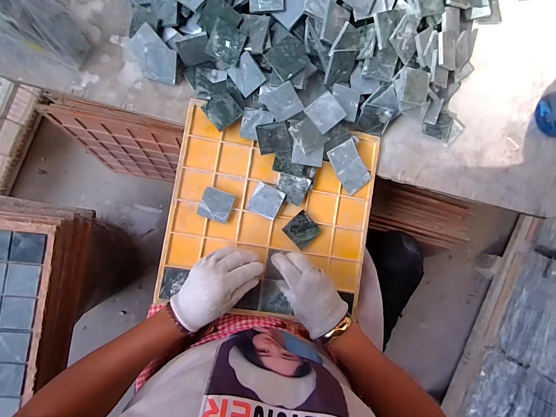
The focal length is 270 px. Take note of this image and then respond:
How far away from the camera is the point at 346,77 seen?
43.8cm

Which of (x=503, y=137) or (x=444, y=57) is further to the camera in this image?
(x=503, y=137)

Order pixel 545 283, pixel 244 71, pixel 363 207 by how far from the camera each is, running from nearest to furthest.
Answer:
pixel 244 71, pixel 363 207, pixel 545 283

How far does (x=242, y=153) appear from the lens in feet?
1.454

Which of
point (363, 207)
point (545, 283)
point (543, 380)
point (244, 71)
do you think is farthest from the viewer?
point (545, 283)

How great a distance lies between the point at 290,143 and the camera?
430 mm

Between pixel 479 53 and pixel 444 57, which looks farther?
pixel 479 53

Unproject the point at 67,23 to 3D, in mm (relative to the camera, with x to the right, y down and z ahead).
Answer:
(-299, -264, 386)

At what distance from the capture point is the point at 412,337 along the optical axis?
3.108 ft

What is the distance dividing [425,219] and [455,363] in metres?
0.609

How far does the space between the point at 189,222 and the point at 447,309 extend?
960mm

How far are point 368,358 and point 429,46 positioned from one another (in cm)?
46.8

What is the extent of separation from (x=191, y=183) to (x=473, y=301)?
1035 mm

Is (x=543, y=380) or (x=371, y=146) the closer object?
(x=371, y=146)

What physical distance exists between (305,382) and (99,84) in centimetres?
50.8

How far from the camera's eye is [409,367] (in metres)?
0.915

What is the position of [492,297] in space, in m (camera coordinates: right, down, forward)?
(0.721, 0.300, 0.912)

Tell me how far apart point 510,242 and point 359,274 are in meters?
0.823

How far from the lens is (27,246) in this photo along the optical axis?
437mm

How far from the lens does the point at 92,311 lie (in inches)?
31.54

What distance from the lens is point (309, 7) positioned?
38.2 cm

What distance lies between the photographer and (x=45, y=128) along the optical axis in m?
0.809

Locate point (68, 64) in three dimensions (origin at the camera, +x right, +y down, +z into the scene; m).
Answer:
(-0.314, -0.216, 0.406)
